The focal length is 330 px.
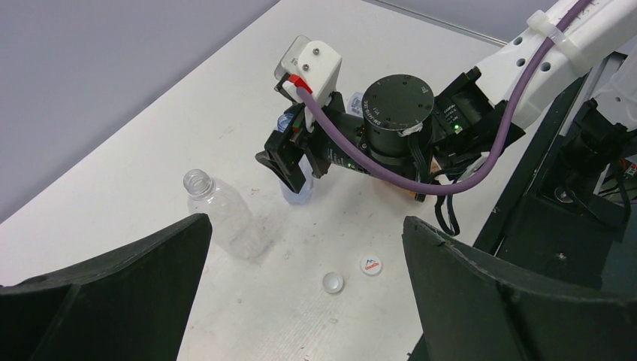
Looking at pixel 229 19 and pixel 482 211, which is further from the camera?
pixel 229 19

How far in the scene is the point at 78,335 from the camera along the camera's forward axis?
0.224ft

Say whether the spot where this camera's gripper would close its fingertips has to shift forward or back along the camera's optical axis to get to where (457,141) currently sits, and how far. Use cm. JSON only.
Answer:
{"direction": "forward", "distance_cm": 15.8}

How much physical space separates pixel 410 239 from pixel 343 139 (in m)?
0.166

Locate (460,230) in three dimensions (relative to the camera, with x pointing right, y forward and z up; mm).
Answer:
(226, 511, -72)

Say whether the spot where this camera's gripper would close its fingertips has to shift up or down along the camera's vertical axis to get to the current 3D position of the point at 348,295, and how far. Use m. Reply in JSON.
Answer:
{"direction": "down", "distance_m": 0.148}

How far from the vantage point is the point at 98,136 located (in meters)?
0.672

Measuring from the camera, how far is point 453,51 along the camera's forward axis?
71.9 cm

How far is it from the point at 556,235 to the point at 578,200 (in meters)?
0.072

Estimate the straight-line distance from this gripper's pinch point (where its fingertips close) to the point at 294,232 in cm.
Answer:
39.6

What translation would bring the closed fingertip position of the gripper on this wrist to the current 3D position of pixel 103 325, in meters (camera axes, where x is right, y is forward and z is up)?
(-0.045, -0.073, -0.016)

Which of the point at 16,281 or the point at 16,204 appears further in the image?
the point at 16,204

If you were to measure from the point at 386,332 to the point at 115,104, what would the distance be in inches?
26.37

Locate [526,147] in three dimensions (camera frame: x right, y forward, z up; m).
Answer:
(0.377, 0.580, 0.068)

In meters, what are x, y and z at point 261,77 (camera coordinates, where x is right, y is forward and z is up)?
(-0.125, 0.731, 0.242)

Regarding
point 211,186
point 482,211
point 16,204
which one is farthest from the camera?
point 16,204

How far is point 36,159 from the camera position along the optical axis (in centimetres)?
59.7

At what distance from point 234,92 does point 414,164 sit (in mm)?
525

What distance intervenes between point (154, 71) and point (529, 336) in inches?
31.42

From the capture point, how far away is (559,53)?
260 millimetres

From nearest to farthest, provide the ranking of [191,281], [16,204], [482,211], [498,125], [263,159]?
[191,281] → [498,125] → [263,159] → [482,211] → [16,204]

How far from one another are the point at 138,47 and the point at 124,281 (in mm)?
706

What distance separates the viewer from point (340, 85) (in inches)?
27.43

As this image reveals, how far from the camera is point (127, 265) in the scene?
8.6cm

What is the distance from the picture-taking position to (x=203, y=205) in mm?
372

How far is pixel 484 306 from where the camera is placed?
0.077 meters
